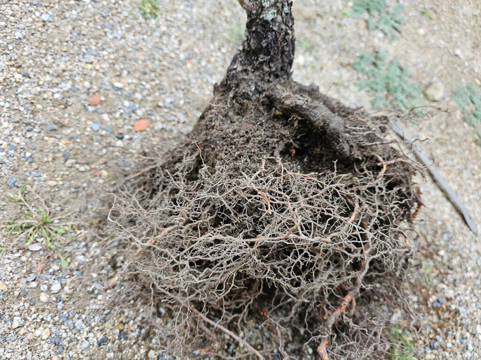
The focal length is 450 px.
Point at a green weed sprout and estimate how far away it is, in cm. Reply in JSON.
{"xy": [36, 223], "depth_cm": 42.5}
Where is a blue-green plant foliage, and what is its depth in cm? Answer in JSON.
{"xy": [387, 81], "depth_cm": 59.9}
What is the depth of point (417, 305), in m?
0.458
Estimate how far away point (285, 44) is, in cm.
43.0
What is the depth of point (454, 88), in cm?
59.1
